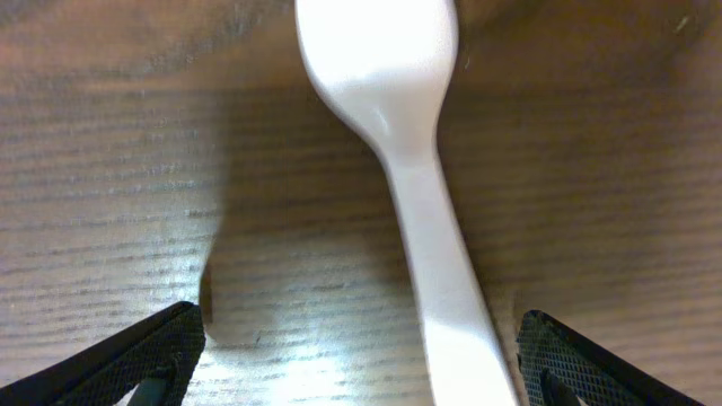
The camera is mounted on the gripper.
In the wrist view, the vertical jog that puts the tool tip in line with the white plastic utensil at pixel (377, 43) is 6.9 centimeters up.
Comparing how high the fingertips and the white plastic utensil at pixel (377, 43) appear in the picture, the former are lower.
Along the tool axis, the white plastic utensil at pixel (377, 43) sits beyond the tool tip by 2.4 centimeters.
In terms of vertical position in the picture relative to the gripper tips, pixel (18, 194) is further up.
